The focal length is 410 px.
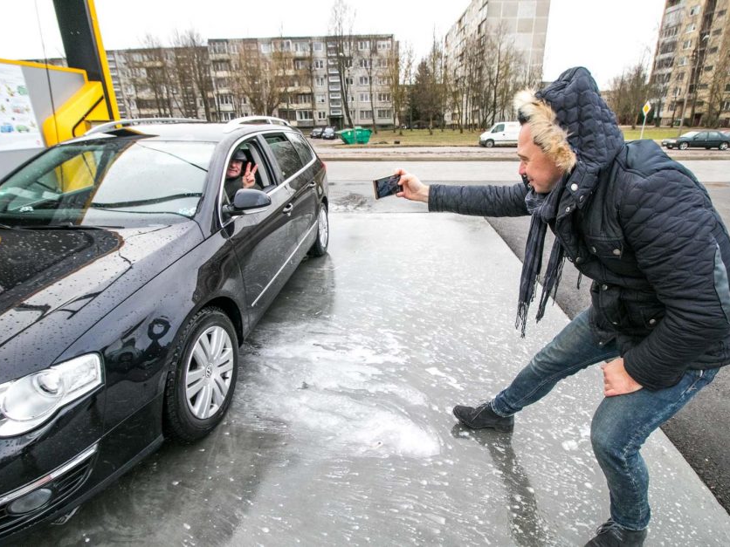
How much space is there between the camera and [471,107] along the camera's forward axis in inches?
1780

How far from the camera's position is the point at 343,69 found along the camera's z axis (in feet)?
151

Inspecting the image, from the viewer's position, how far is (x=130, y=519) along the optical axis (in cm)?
169

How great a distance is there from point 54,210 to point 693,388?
10.7ft

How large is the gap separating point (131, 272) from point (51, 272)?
35 centimetres

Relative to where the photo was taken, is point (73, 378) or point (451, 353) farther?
point (451, 353)

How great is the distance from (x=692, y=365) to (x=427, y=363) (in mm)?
1627

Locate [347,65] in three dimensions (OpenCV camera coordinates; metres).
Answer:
(-2.04, -23.68, 46.20)

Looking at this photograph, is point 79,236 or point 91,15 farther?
point 91,15

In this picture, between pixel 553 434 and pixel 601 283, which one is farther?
pixel 553 434

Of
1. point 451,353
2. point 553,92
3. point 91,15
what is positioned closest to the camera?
point 553,92

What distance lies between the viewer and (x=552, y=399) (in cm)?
245

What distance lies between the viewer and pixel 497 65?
43.6m

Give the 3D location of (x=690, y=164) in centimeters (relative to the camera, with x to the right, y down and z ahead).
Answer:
(1212, -407, 1526)

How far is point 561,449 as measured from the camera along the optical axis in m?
2.09

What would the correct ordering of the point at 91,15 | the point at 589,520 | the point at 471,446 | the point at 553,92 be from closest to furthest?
the point at 553,92
the point at 589,520
the point at 471,446
the point at 91,15

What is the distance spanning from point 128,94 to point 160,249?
223ft

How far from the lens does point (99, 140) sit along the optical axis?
305cm

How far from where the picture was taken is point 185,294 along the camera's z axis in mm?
1917

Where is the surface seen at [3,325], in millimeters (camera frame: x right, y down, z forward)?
(-1286, 187, 1432)

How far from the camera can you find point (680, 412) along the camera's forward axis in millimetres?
2364

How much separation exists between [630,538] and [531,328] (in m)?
1.83

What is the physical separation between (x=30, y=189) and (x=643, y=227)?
10.9 feet
